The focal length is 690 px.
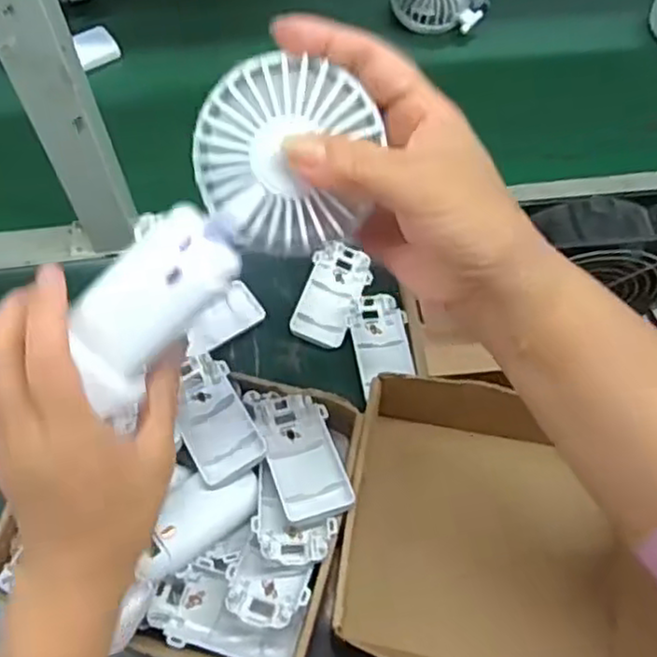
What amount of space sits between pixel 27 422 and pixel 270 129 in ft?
0.547

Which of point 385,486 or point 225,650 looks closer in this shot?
point 225,650

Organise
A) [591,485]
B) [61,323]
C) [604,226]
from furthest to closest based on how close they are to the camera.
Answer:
1. [604,226]
2. [591,485]
3. [61,323]

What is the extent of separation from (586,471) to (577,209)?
171mm

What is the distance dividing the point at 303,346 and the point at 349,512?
0.168 m

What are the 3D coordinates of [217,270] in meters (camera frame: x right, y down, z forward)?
(-0.050, -0.027, 0.315)

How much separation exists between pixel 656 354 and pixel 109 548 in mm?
269

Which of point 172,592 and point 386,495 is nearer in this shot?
point 172,592

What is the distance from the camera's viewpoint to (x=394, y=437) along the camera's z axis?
1.721 feet

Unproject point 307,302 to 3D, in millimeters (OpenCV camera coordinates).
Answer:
(-18, -22, 583)

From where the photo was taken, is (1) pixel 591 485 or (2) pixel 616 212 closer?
(1) pixel 591 485

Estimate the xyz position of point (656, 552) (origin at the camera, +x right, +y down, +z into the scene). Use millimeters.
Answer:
(169, 115, 357)

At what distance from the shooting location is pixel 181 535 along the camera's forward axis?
1.413 feet

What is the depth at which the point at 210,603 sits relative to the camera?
1.456 ft

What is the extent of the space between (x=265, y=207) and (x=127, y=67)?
54.0cm

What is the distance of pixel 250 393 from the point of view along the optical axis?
48.9 centimetres

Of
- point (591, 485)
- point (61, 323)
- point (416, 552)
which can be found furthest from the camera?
point (416, 552)

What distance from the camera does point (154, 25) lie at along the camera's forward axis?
0.789m

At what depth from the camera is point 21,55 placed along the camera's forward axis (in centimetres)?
42.8

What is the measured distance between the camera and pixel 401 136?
315 mm

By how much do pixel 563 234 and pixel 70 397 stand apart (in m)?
0.301

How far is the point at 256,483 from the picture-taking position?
1.492 feet

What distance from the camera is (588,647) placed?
46.4cm
